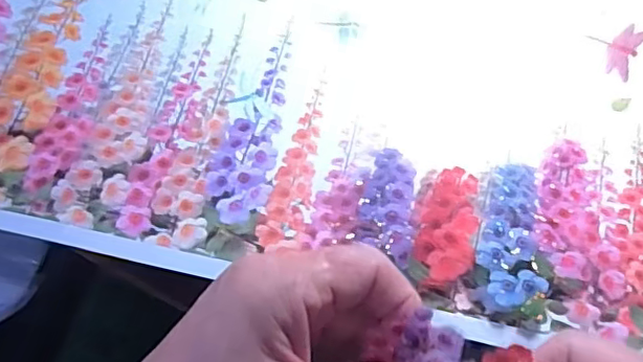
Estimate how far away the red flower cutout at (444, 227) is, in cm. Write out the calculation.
Edges: (450, 167), (440, 302)
Real size ≈ 6.6 cm
Size in pixels = √((450 - 440)² + (302 - 167)²) = 135 px
Focal length ≈ 610 px
Depth = focal length × real size / size in pixels = 610 × 6.6 / 135 = 29.8 cm
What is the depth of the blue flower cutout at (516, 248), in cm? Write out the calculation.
Edges: (510, 163), (510, 313)
Real size ≈ 7.4 cm
Size in pixels = 313 - 163 = 150 px
Depth = focal length × real size / size in pixels = 610 × 7.4 / 150 = 30.1 cm
